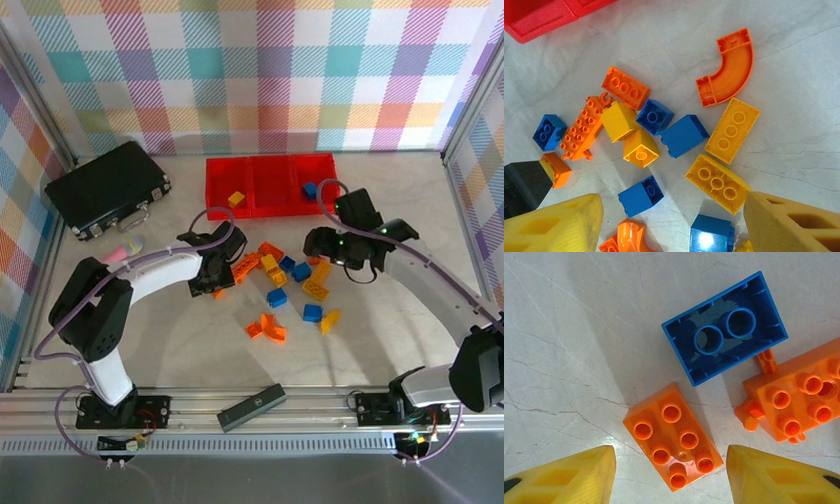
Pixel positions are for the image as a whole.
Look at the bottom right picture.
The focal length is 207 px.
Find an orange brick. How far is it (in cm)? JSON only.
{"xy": [672, 443], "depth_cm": 10.2}
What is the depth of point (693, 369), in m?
0.108
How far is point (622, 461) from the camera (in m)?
0.125
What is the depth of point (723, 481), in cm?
12.9
